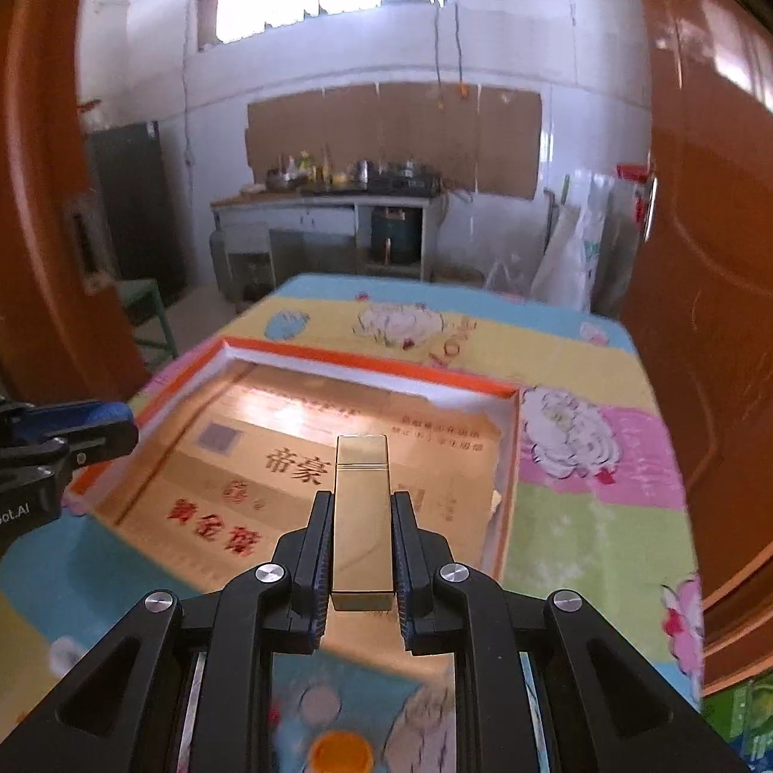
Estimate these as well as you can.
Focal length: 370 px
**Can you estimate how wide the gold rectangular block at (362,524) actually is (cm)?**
approximately 1.7 centimeters

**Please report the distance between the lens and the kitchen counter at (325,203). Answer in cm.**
approximately 153.7 centimeters

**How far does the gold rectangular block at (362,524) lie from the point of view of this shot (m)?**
approximately 0.104 meters

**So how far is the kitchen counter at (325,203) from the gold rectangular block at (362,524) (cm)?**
approximately 175.7 centimeters

